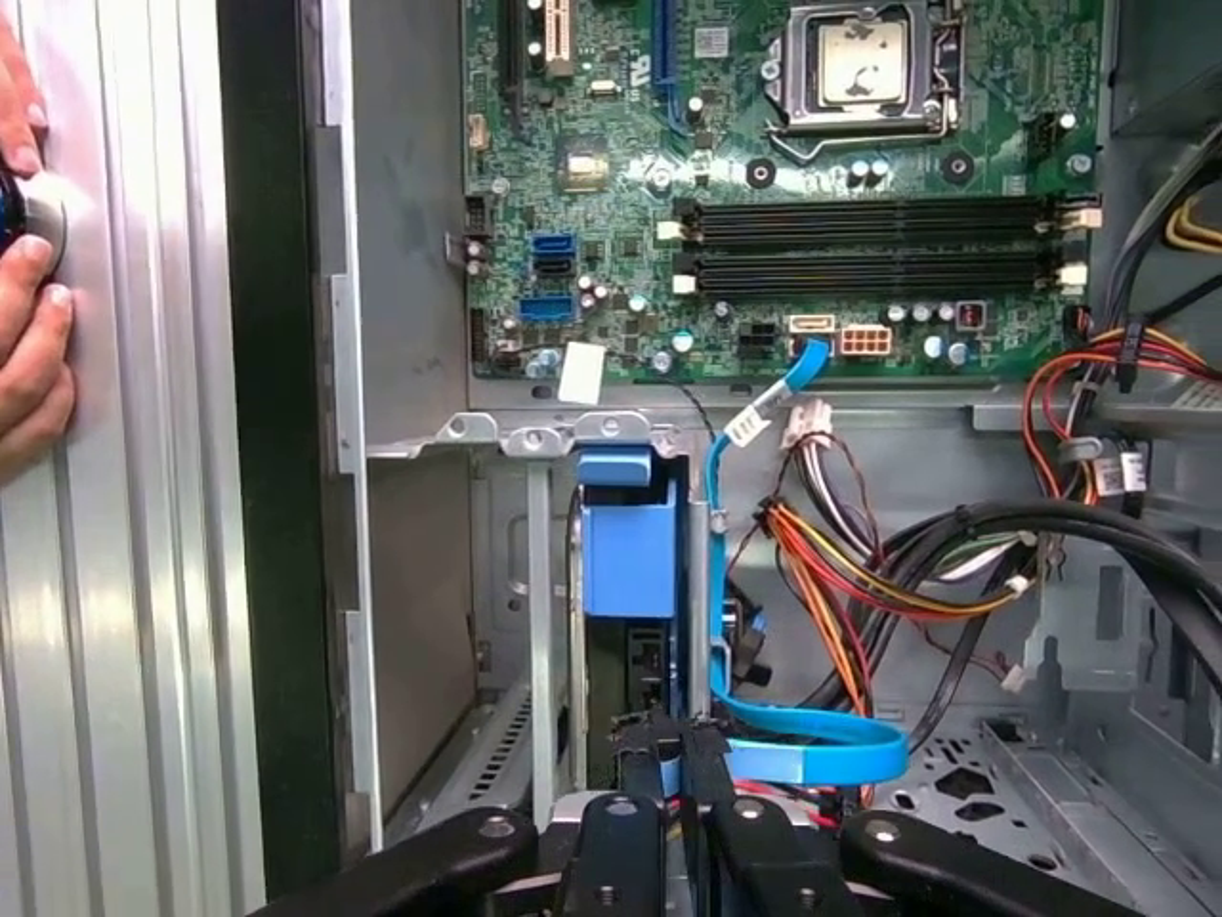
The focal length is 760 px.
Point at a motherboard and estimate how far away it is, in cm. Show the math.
Position in the image: (715, 182)
Opposite edges: (466, 191), (1093, 191)
Apparent size = 1093 - 466 = 627 px
Physical size ~ 24.7 cm
Distance = focal length * physical size / apparent size = 760 * 24.7 / 627 = 29.9 cm
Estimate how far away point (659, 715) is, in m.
0.167
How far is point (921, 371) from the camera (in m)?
0.303
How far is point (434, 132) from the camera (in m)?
0.288
